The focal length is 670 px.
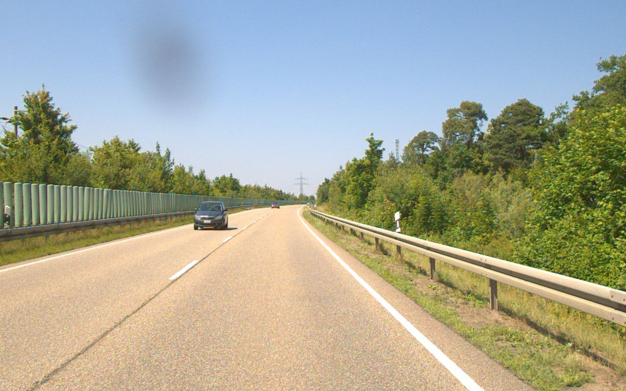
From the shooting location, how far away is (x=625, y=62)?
55173 millimetres

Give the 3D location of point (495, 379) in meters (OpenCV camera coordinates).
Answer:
(1.64, 1.58, 6.06)

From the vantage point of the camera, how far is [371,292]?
11.5 meters

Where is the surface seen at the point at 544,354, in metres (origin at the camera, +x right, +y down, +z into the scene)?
(2.38, 1.56, 6.95)

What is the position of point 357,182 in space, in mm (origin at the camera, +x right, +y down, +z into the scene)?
(3521, -968, 53277)

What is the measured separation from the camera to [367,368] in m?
6.24

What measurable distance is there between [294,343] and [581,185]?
9.31m

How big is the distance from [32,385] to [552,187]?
1333 cm

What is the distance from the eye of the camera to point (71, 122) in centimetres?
3489

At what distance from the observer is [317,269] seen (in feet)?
50.3

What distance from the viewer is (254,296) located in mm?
10852

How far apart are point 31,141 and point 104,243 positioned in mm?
13040

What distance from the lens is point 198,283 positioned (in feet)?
40.6

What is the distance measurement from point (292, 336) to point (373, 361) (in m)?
1.35

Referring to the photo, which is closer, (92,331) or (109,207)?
(92,331)

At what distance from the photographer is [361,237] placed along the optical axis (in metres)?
26.2

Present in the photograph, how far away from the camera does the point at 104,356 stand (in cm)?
657

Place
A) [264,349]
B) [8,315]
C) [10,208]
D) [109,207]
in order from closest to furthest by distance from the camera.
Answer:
1. [264,349]
2. [8,315]
3. [10,208]
4. [109,207]

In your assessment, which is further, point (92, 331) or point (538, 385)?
point (92, 331)

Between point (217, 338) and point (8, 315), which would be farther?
point (8, 315)

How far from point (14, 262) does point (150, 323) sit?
29.5 ft

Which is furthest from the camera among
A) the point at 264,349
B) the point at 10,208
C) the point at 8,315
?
the point at 10,208

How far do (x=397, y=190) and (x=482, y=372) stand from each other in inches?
1221
